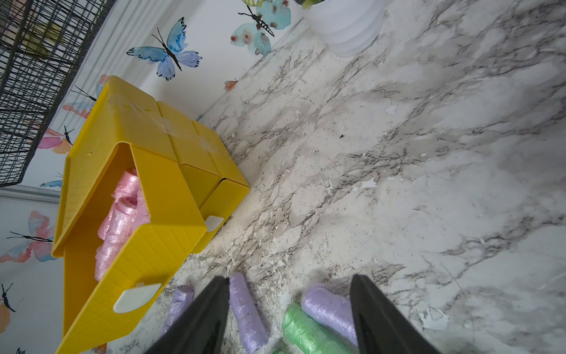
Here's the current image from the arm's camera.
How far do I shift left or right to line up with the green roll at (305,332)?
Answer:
2.5 cm right.
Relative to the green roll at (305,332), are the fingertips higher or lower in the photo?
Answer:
In the photo, the fingertips appear higher than the green roll at (305,332).
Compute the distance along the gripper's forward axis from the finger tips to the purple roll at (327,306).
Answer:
It's 8.8 cm.
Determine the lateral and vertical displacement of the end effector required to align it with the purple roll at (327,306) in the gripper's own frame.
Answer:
Move 5.1 cm right and 15.4 cm down.
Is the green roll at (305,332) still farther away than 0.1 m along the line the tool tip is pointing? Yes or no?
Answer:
No.
